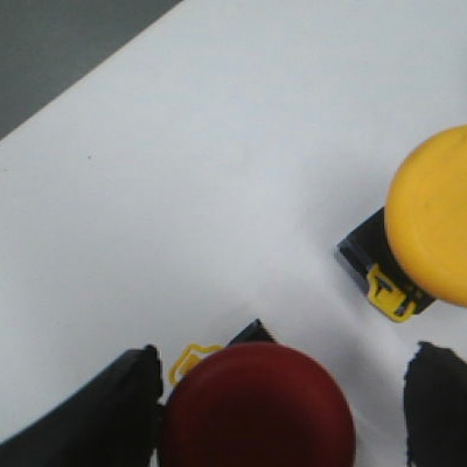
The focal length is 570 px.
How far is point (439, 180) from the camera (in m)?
0.117
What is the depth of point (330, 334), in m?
0.187
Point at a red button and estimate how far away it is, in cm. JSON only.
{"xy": [258, 440], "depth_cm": 11.0}
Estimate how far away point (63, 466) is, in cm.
7.6
